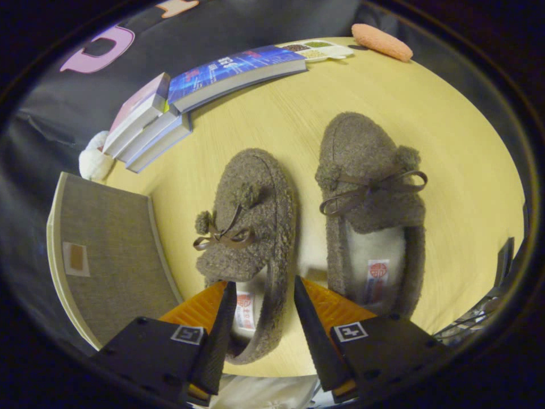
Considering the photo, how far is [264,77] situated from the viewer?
0.263 m

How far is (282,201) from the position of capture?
151 millimetres

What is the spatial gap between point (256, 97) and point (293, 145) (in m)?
0.147

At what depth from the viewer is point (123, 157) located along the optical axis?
271 mm

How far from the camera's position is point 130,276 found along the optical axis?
0.160 m

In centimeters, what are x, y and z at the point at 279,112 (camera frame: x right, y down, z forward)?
(1.1, -15.8, 24.9)

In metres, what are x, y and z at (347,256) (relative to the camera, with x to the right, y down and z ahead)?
(0.052, 0.041, 0.117)

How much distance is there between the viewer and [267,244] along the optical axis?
0.447ft

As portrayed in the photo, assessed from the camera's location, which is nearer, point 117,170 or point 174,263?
point 174,263

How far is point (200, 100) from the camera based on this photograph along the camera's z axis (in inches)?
10.30

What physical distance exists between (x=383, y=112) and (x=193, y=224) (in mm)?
331

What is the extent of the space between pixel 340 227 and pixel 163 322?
12.5cm

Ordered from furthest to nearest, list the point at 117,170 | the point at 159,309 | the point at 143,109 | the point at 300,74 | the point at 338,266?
the point at 117,170 > the point at 300,74 > the point at 143,109 > the point at 159,309 > the point at 338,266

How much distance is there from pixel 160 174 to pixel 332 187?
292 mm

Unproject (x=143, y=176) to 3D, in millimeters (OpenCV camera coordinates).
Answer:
(-255, -66, 303)

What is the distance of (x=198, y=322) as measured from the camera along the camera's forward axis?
0.238ft

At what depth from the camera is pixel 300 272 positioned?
0.180 m

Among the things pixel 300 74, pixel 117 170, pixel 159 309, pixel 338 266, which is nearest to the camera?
pixel 338 266

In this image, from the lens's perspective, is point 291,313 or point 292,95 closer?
point 291,313

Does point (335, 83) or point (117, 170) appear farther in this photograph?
point (117, 170)

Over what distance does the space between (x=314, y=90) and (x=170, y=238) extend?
0.351 m

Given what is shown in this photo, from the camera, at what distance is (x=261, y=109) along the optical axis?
26.0cm

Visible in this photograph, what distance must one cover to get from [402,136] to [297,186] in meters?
0.169
